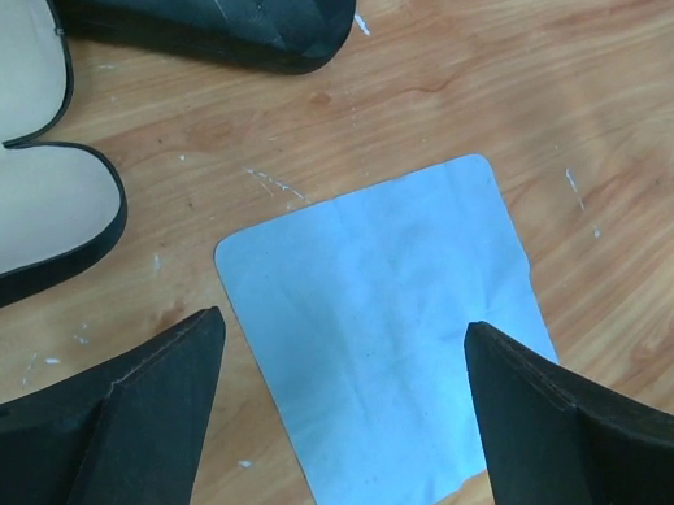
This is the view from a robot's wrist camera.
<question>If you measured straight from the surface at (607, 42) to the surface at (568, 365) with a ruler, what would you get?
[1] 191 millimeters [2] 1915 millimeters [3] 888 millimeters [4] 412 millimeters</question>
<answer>[1]</answer>
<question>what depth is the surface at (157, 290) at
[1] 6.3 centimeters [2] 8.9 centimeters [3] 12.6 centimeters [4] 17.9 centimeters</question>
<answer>[4]</answer>
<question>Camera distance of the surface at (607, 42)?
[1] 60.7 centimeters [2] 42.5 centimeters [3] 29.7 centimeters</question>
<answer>[3]</answer>
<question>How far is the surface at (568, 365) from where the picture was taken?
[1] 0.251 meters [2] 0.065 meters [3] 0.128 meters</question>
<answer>[1]</answer>
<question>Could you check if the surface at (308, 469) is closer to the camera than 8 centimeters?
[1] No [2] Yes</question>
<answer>[1]</answer>
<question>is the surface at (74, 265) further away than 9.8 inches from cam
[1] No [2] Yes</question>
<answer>[1]</answer>
